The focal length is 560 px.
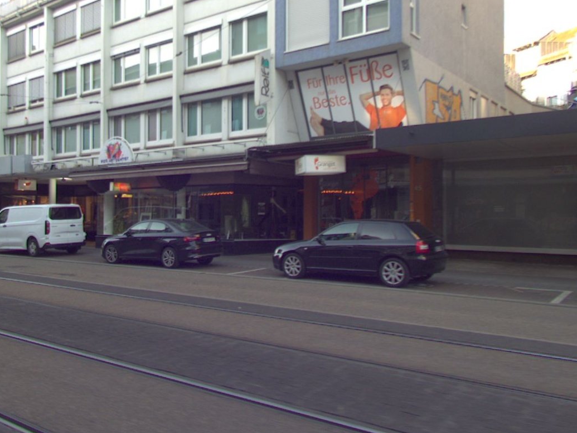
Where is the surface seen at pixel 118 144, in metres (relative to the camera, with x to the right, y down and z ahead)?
(-6.79, -2.80, 21.47)

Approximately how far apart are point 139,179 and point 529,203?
1393cm

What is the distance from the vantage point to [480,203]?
1826 cm

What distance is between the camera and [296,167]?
66.5 feet

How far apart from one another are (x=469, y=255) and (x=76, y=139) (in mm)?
17662

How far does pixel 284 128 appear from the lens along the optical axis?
19.4 meters

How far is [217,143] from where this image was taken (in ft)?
65.6

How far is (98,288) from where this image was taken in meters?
10.5

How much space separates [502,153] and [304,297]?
9.83m

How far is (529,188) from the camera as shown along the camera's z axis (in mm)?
17533

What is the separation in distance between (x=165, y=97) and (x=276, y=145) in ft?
19.8

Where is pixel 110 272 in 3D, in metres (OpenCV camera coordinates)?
(-5.01, 1.54, 15.21)

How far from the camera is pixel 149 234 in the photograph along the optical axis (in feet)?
54.3

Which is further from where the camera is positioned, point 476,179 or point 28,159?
point 28,159

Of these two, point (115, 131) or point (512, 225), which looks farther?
point (115, 131)

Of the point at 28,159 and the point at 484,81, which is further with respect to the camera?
the point at 28,159

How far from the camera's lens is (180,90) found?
2160cm

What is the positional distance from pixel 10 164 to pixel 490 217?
22361 mm

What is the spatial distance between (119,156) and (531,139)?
565 inches

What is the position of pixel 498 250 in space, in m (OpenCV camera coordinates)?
(6.15, 0.98, 17.99)

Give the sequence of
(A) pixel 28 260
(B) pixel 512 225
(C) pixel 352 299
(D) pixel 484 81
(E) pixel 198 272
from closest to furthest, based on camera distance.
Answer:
(C) pixel 352 299, (E) pixel 198 272, (B) pixel 512 225, (A) pixel 28 260, (D) pixel 484 81

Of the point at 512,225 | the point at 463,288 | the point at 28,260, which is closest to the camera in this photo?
the point at 463,288

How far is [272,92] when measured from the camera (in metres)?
19.0
